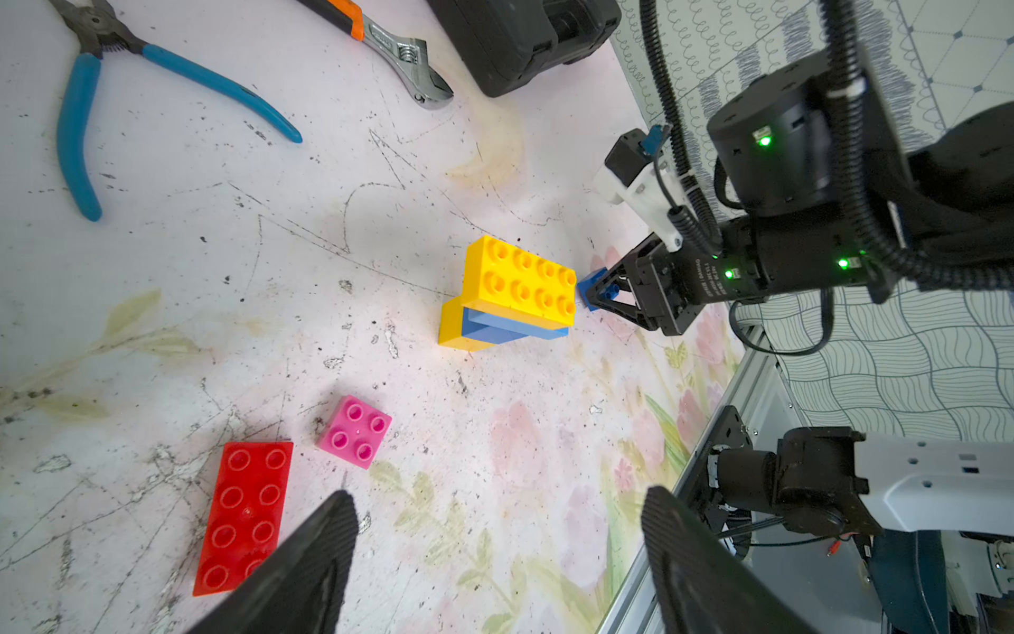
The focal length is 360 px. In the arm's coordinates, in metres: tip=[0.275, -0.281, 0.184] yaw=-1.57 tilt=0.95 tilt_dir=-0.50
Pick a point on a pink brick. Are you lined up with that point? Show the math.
Pink brick: pixel (357, 430)
Where the gripper would land if lowered vertically: (362, 469)
Offset right in the image ≈ -0.007 m
Offset up in the image ≈ 0.021 m
Image right, in the arm's axes = (cos(yaw), sin(yaw)) = (cos(-1.57), sin(-1.57)) = (0.001, -1.000)
Image up, in the arm's axes = (-sin(yaw), cos(yaw)) = (1.000, 0.001)
Move = offset right × image right + offset up × image up = -0.007 × (0.001, -1.000) + 0.021 × (1.000, 0.001) = (0.021, 0.007) m
Target = tip + move = (0.275, -0.281) + (0.021, 0.007) = (0.296, -0.274) m
Length of the move = √(0.021² + 0.007²) = 0.022 m
Lined up (within 0.02 m)? 0.022 ≥ 0.02, so no
